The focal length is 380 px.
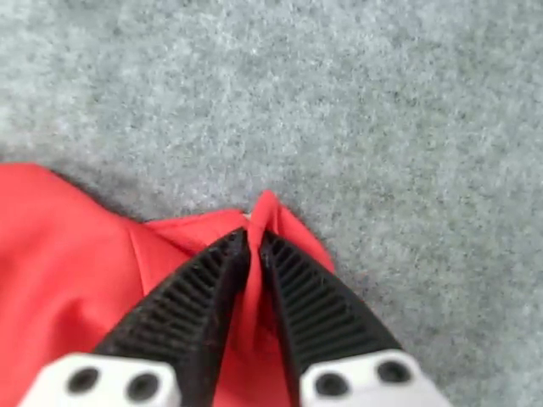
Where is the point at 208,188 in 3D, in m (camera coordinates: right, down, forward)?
(-0.020, -0.003, 0.131)

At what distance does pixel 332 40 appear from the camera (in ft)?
0.419

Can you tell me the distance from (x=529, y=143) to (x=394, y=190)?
52 millimetres

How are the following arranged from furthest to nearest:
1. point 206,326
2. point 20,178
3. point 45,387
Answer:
1. point 20,178
2. point 206,326
3. point 45,387

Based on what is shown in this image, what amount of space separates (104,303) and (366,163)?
0.324 ft

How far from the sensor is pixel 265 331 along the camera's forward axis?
12.9 cm

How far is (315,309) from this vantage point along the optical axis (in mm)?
95

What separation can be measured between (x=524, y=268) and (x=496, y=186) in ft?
0.111

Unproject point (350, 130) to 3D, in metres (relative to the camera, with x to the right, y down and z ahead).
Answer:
(0.029, -0.023, 0.132)

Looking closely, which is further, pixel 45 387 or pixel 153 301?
pixel 153 301

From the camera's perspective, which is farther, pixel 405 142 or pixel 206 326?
pixel 405 142

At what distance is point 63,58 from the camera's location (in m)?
0.121

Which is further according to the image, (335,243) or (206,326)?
(335,243)

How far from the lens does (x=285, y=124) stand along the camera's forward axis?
0.427 feet

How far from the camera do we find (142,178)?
0.420ft

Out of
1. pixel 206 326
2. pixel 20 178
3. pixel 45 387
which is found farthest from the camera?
pixel 20 178

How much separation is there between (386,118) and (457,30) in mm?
38

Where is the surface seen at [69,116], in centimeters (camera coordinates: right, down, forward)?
(-6.3, -2.6, 12.3)

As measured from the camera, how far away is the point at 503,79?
13.4cm

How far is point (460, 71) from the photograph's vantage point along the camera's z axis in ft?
0.435

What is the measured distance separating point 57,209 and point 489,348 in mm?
162

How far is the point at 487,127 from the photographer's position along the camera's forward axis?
136 millimetres

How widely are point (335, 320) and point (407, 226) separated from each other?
6.1 cm
